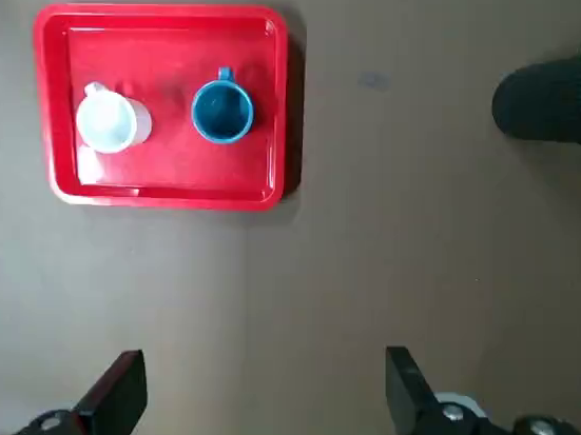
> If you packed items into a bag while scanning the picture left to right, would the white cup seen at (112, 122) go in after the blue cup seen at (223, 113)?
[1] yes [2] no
[2] no
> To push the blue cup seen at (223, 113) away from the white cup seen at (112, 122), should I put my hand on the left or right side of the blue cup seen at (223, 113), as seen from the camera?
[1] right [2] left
[2] left
